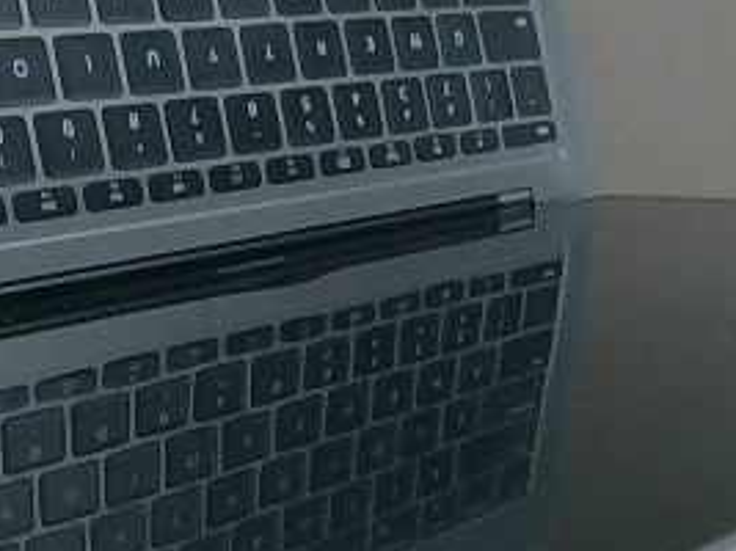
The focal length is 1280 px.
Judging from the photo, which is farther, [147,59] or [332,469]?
[147,59]

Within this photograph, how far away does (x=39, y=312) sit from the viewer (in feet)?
0.99

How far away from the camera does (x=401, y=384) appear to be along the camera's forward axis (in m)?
0.20

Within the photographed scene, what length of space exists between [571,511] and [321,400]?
0.06 metres

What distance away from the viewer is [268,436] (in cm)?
18.4

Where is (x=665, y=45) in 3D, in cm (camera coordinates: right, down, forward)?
(11.2, -8.6, 49.0)

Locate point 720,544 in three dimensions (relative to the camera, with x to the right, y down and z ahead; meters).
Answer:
(0.036, 0.028, 0.132)

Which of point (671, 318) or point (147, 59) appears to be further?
point (147, 59)

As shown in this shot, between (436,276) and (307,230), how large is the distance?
0.07 m

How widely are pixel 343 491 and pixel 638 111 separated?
344mm

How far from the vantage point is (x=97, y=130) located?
32.1 centimetres

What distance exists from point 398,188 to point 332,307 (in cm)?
10.8

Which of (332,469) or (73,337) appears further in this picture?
(73,337)

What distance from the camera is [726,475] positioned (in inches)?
6.01

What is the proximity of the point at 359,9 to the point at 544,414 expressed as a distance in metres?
0.22

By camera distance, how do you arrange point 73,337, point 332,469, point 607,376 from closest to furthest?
point 332,469 < point 607,376 < point 73,337

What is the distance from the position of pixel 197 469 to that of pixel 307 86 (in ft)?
0.69

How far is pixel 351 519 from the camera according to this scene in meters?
0.15

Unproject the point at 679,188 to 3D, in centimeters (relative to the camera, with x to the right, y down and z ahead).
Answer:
(11.6, -3.2, 48.4)

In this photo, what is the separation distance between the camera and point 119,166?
324 millimetres

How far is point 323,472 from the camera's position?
0.17 metres

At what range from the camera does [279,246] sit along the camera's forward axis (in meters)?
0.35

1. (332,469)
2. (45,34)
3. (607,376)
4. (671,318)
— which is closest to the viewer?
(332,469)
